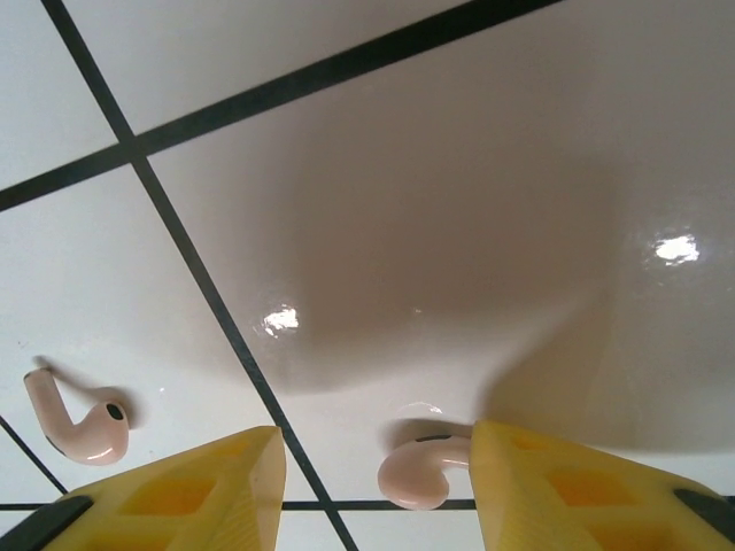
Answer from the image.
lateral and vertical fingertip move to the white floor tile near (x=54, y=125) ... left 2.4 inches, then up 2.4 inches
the earbud near (x=95, y=441) lateral displacement from the fingertips ... left 2.8 inches
TCP approach offset of the white floor tile near (x=54, y=125) ... 0.8 inches
TCP to the earbud near (x=95, y=441) along tool axis ... 0.7 inches
